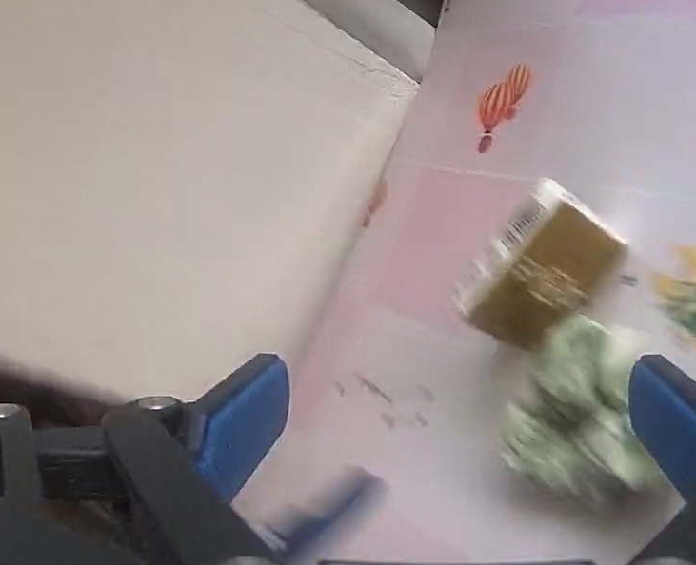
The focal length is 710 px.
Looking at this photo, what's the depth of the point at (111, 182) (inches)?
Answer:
17.2 inches from the camera.
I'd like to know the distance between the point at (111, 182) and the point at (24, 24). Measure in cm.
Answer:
Close to 11.5 centimeters.
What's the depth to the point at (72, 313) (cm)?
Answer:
Approximately 44.5 centimeters.
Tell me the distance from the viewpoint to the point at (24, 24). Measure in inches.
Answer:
That's 14.9 inches.
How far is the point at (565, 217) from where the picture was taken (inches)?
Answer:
About 11.6 inches.
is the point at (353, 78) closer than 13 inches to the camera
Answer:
Nope
